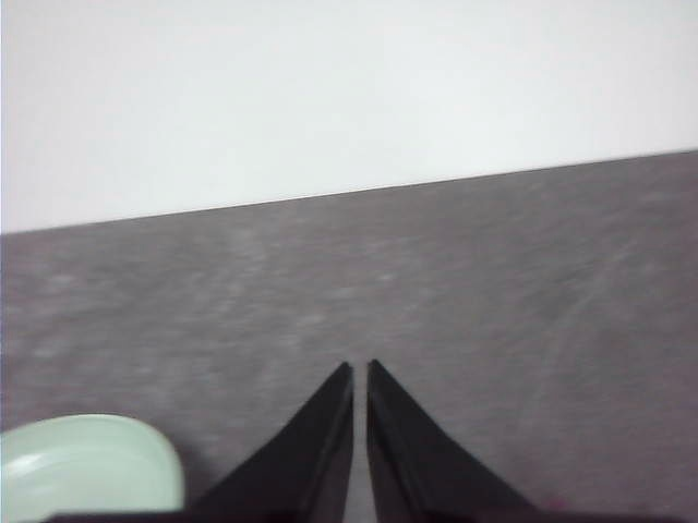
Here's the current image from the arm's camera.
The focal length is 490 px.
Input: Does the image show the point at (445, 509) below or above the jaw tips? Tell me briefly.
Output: The point at (445, 509) appears below the jaw tips in the image.
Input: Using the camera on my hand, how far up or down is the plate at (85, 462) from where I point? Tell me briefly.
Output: That's 15.9 cm down, gripper frame.
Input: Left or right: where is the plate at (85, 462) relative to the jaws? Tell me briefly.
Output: Going by the photo, left.
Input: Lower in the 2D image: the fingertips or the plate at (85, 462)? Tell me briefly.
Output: The plate at (85, 462) is lower in the 2D image.
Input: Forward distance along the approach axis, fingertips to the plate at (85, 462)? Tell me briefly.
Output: 13.9 cm or so.
